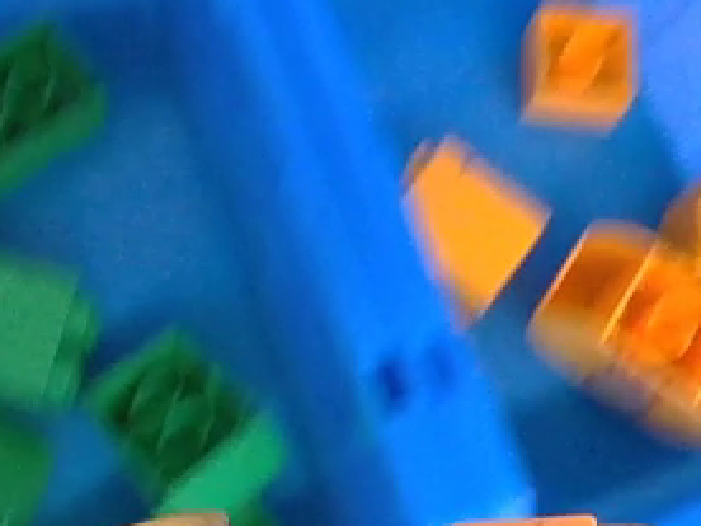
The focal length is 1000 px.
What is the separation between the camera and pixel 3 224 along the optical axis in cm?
29.8

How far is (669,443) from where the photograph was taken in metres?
0.306

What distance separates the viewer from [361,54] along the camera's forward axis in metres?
0.331

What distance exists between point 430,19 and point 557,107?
0.054 meters

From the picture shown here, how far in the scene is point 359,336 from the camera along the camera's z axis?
0.193 m

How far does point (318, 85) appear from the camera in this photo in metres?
0.206

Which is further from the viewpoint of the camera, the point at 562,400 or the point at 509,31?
the point at 509,31

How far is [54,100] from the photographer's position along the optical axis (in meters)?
0.293

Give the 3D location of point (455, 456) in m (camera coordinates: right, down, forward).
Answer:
(0.020, 0.036, 0.190)

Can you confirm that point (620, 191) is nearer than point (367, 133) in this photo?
No

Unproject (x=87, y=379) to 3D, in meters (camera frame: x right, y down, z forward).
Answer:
(-0.074, 0.033, 0.289)

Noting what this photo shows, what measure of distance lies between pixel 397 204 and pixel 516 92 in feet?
0.488

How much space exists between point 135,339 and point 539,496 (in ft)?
0.418

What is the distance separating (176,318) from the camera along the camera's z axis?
0.973 feet

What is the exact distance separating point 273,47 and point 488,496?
0.100m

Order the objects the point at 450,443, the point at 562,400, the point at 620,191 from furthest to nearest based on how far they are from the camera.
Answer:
the point at 620,191 → the point at 562,400 → the point at 450,443

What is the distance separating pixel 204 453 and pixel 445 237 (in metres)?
0.089

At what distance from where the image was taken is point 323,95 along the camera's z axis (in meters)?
0.206

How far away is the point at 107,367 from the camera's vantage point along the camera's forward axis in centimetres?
29.1

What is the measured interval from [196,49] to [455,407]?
0.405 ft

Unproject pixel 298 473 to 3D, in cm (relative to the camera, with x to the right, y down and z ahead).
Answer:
(-1.4, 5.9, 28.7)

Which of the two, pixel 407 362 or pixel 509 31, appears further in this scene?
pixel 509 31

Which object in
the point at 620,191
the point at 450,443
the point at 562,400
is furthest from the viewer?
the point at 620,191
